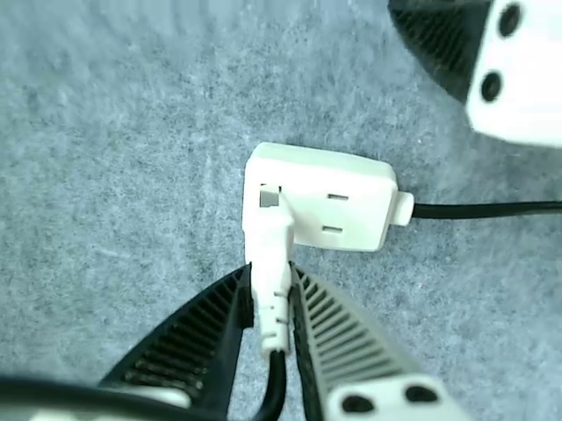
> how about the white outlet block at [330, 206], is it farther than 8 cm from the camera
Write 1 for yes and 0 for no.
1
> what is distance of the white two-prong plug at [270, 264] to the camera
It's 12.3 cm away.
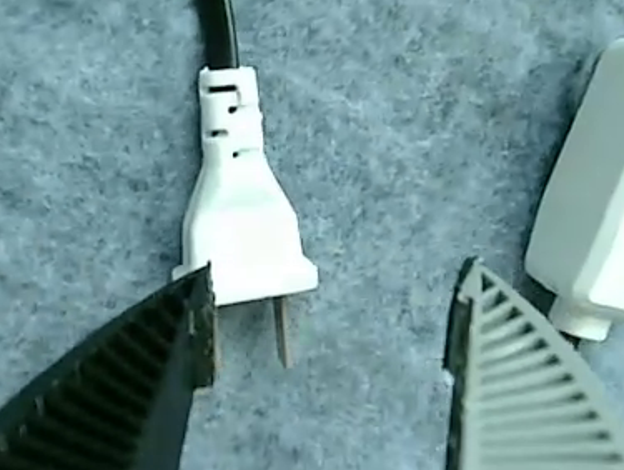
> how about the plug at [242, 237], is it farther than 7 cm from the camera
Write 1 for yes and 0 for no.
1
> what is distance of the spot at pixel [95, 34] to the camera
It's 11.6 cm away.
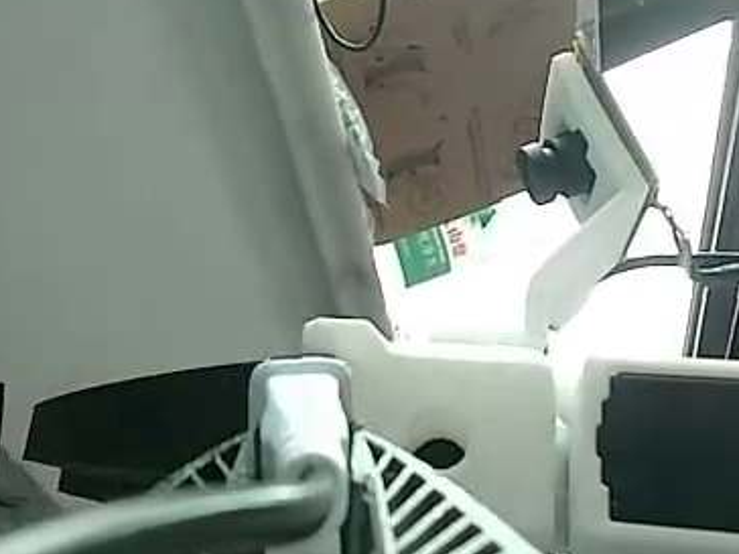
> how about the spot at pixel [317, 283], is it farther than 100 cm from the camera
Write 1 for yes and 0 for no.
0
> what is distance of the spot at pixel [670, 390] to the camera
It's 22.6 cm away.
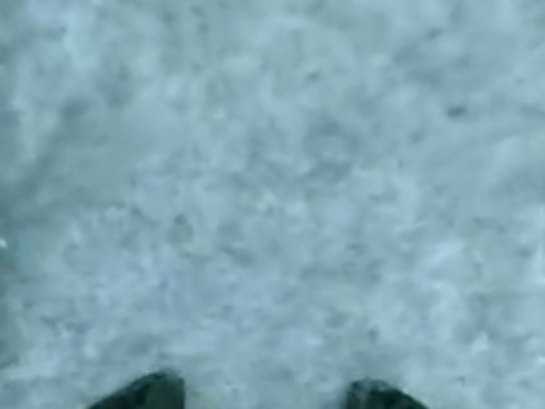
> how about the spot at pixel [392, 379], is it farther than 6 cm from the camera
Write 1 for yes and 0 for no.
1
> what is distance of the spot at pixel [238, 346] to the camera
It's 11.8 cm away.
